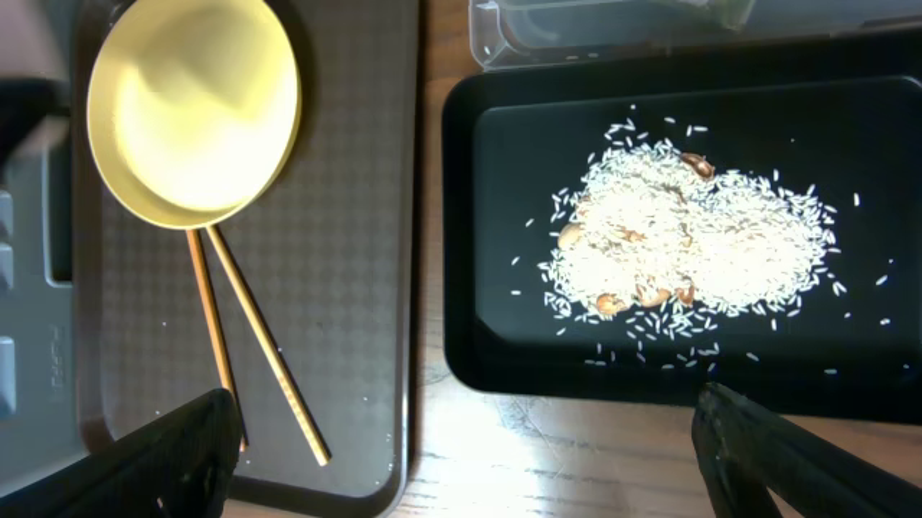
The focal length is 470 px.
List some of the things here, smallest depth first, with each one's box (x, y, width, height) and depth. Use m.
1. black tray: [442, 32, 480, 391]; 0.254 m
2. brown nut: [680, 153, 35, 27]; 0.273 m
3. brown nut: [676, 285, 18, 21]; 0.278 m
4. white rice pile: [539, 141, 297, 176]; 0.280 m
5. brown nut: [596, 294, 31, 21]; 0.290 m
6. brown nut: [558, 223, 24, 26]; 0.294 m
7. dark gray tray: [73, 0, 345, 517]; 0.341 m
8. wooden chopstick: [206, 226, 124, 240]; 0.351 m
9. yellow bowl: [86, 0, 215, 229]; 0.362 m
10. wooden chopstick: [186, 230, 63, 222]; 0.364 m

